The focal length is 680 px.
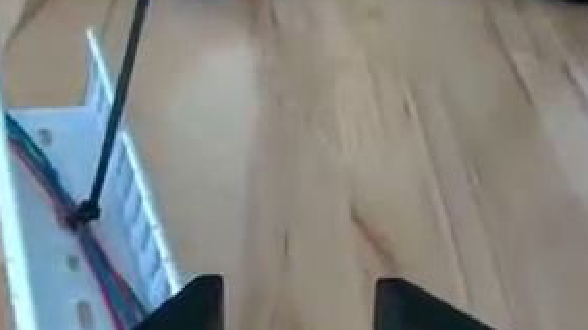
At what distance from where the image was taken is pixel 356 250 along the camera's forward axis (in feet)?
1.06

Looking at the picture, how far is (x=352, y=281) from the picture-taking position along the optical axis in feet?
1.01

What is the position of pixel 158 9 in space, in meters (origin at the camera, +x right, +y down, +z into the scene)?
(-0.087, -0.099, 0.428)

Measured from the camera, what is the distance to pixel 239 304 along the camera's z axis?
282 millimetres

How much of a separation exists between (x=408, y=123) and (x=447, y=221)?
77 millimetres

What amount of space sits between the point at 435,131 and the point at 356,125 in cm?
5.1

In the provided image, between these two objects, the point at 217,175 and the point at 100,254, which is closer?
the point at 100,254

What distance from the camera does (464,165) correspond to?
1.290 ft

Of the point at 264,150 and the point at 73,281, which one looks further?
the point at 264,150

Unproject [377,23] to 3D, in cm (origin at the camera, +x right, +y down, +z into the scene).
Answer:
(5.8, -10.0, 48.8)

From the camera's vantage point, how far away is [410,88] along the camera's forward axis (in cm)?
43.8

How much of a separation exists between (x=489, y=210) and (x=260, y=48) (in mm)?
168

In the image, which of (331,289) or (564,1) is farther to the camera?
(564,1)

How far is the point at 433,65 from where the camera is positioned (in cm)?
46.7

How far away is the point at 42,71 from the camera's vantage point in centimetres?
35.3

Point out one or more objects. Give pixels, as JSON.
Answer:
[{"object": "thin black strip", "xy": [129, 55]}]

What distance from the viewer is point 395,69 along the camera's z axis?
450mm

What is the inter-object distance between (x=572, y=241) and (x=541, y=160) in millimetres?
64
